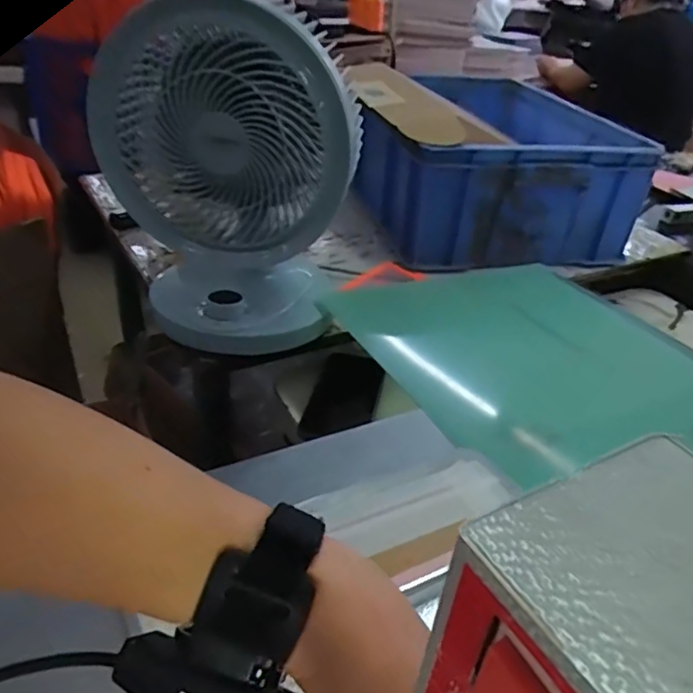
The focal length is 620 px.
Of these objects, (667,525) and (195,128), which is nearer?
(667,525)

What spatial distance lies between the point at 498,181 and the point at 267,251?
33.9cm

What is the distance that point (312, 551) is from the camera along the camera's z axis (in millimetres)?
223

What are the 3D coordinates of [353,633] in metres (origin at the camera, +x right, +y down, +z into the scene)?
(0.003, 0.101, 0.218)

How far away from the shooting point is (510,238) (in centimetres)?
82.8

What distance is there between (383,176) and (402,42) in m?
0.747

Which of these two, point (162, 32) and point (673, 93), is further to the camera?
point (673, 93)

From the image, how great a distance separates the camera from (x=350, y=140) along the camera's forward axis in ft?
1.703

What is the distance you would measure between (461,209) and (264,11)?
0.380 metres

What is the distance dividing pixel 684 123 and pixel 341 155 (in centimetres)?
184.4

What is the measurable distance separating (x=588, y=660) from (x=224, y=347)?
53.3 centimetres

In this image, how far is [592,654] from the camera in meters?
0.078

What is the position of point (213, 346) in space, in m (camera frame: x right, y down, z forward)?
(-0.126, 0.000, 0.590)

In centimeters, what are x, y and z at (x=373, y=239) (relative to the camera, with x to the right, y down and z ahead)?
(4.0, -15.3, 88.5)

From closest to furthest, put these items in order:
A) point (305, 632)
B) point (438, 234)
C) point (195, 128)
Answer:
point (305, 632) < point (195, 128) < point (438, 234)

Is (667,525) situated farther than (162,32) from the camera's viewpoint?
No

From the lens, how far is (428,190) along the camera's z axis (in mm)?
752

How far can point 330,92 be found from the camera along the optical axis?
0.491 meters

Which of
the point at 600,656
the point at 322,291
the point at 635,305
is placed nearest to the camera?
the point at 600,656

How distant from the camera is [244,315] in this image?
0.599 metres

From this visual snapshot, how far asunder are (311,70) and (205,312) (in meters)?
0.248

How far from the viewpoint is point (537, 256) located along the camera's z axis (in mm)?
865

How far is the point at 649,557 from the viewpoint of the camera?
0.301 feet
